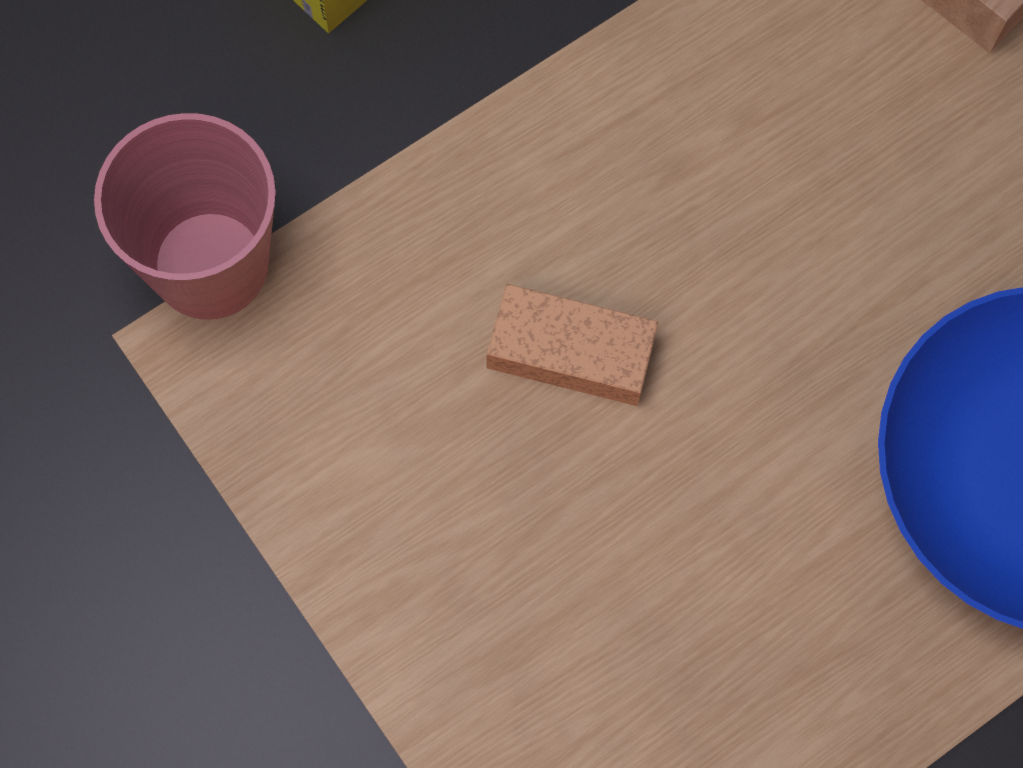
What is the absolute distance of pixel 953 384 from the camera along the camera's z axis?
0.926 metres

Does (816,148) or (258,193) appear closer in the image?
(258,193)

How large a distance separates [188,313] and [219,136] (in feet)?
0.304

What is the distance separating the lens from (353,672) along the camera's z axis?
2.931ft

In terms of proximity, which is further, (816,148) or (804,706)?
(816,148)

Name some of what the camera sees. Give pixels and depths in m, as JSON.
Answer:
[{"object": "cup", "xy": [190, 212], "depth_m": 0.951}]

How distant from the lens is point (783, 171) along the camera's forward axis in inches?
38.24

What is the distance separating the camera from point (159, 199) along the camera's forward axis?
3.041 ft

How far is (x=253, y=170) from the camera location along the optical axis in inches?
35.22

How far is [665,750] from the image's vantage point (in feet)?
2.902

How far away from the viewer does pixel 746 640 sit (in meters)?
0.900

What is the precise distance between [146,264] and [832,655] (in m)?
0.367

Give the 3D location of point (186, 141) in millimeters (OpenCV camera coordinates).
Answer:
(-149, -111, 897)

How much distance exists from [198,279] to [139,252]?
2.77 inches

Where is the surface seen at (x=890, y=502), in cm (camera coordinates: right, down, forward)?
(17.0, 5.3, 88.1)

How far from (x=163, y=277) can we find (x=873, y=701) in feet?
1.218

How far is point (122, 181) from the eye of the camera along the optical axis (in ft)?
2.922
